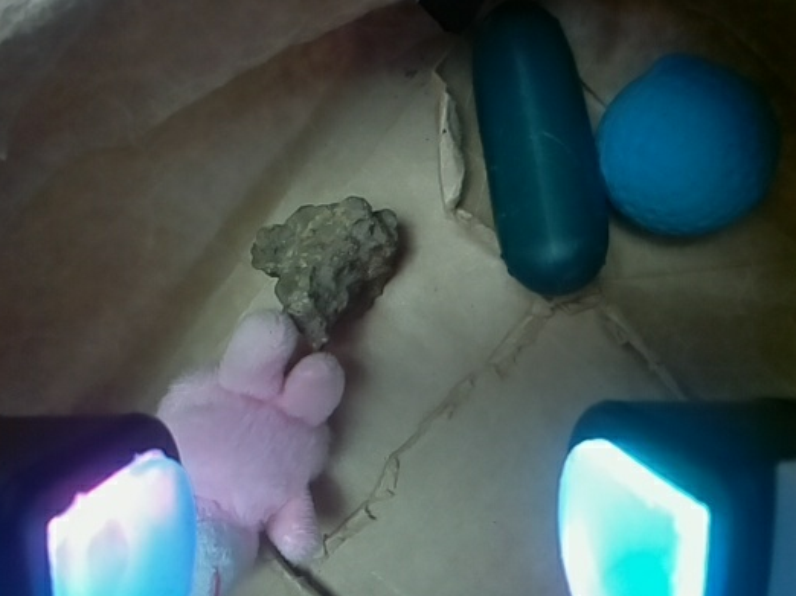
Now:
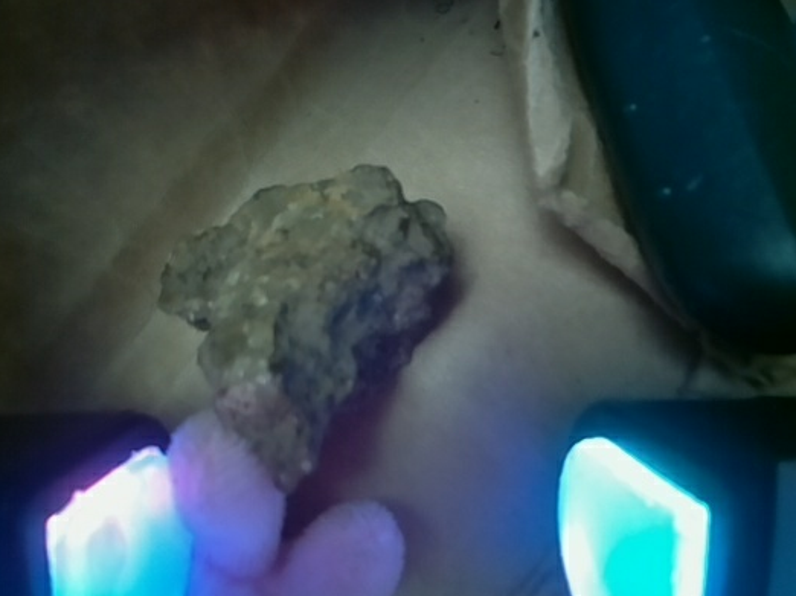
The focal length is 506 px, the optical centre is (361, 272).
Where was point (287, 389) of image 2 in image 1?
[316, 305]
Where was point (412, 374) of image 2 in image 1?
[382, 300]
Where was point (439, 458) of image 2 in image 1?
[395, 345]
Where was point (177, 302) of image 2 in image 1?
[261, 263]
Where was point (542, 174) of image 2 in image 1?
[446, 202]
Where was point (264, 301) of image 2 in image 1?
[305, 265]
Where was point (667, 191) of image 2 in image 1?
[503, 215]
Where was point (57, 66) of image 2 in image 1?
[188, 133]
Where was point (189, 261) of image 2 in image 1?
[266, 243]
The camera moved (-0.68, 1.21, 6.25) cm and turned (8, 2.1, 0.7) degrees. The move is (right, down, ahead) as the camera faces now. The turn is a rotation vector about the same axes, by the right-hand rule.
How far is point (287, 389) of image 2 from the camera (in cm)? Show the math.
Same point in image 1: (316, 305)
Lens distortion: small
Corrected for the turn = (316, 305) rotated by (-8, -2.1, -0.7) degrees = (297, 378)
Parallax in y = 378 - 389 = -11 px
Pixels from centre = 378 - 272 = 106 px
Depth = (focal length · move down - pixels from centre · move ahead) / parallax = (506 · 1.21 - 106 · 6.25) / (-11) = (612.26 - 662.5) / (-11) = -50.24 / (-11) = 4.6 cm
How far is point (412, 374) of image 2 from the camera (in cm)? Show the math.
Same point in image 1: (382, 300)
Lens distortion: small
Corrected for the turn = (382, 300) rotated by (-8, -2.1, -0.7) degrees = (364, 372)
Parallax in x = 364 - 412 = -48 px
Pixels from centre = 364 - 361 = 3 px
Depth = (focal length · move right - pixels from centre · move ahead) / parallax = (506 · (-0.68) - 3 · 6.25) / (-48) = (-344.08 - 18.75) / (-48) = -362.83 / (-48) = 7.6 cm
